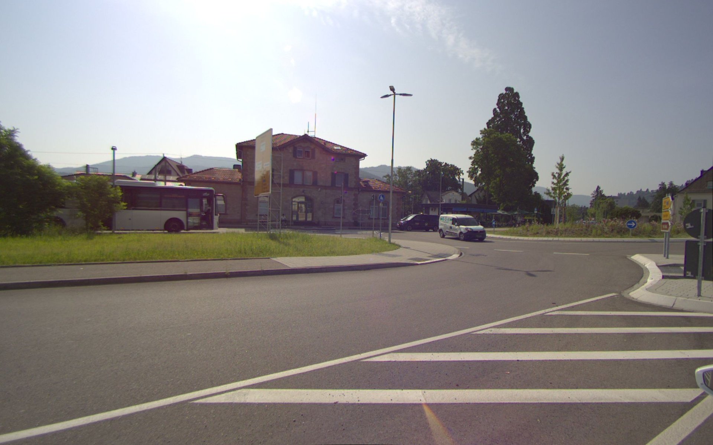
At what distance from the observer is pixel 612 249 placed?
18.0 meters

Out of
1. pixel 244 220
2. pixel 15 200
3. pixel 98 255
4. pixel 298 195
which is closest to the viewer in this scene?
pixel 98 255

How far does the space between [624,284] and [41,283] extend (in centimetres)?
1338

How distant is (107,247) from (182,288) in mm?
5953

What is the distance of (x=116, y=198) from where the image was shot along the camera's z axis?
18553 millimetres

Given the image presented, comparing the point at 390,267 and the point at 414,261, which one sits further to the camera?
the point at 414,261

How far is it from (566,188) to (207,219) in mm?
31158

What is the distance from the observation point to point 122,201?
62.0 ft

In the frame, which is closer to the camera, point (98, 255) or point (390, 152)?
point (98, 255)

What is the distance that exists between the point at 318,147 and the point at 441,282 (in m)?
37.0

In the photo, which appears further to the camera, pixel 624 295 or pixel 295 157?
pixel 295 157

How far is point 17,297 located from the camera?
651 cm

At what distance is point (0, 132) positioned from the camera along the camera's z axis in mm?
16680

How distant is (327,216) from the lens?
4482 cm

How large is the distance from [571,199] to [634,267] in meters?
33.8

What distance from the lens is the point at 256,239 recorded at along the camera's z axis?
15968 millimetres

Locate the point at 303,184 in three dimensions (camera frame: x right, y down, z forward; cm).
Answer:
(-668, -463, 4359)

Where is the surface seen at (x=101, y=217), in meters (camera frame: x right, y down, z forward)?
(-13.18, -0.37, 18.71)

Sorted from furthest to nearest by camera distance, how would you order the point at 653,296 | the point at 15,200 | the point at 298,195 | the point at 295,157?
1. the point at 298,195
2. the point at 295,157
3. the point at 15,200
4. the point at 653,296

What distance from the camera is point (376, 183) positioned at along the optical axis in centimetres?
4687

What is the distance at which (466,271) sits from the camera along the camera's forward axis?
11048 millimetres

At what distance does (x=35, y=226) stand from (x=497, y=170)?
66323mm

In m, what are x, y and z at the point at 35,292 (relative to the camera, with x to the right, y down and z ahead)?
(-6.14, 1.22, 6.93)
